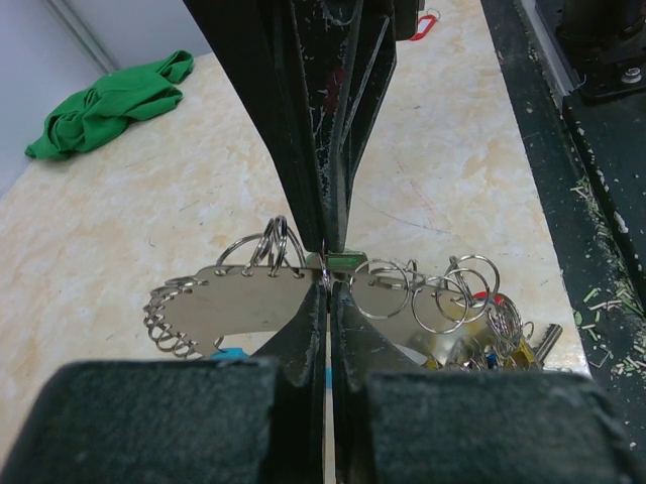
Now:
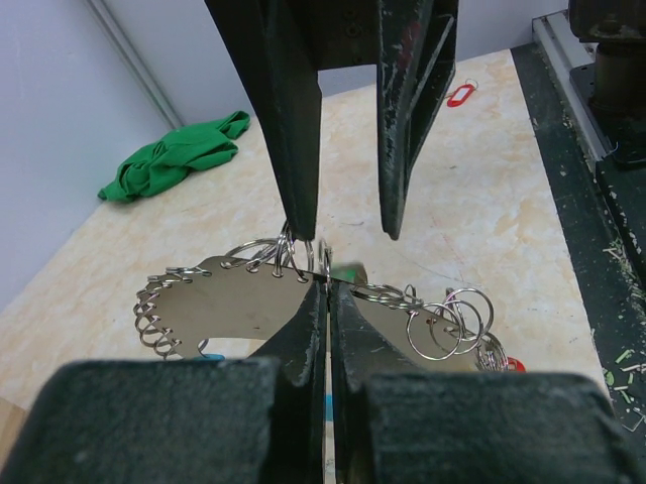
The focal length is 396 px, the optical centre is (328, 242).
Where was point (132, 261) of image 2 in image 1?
[74, 226]
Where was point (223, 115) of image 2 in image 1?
[162, 56]
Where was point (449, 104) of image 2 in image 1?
[411, 37]
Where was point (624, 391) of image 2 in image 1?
[591, 329]
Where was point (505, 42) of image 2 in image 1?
out of view
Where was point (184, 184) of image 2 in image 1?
[124, 136]
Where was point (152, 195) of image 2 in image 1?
[89, 150]
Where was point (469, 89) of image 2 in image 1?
[431, 20]
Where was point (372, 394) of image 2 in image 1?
on the gripper
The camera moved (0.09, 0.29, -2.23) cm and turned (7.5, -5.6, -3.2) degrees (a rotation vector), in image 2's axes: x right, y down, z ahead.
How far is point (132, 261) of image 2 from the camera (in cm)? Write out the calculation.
In image 1: (74, 226)
Lens distortion: small
Without the rotation = (74, 226) rotated by (-7.5, 5.6, 3.2) degrees = (125, 265)
Disparity in x = 125 - 132 = -7 px, too small to triangulate
Estimated depth ~ 52.4 cm
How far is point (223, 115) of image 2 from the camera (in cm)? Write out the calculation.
In image 1: (162, 56)
Lens distortion: small
Without the rotation = (162, 56) rotated by (-7.5, 5.6, 3.2) degrees = (221, 114)
Disparity in x = 221 - 223 = -2 px, too small to triangulate
Estimated depth ~ 85.3 cm
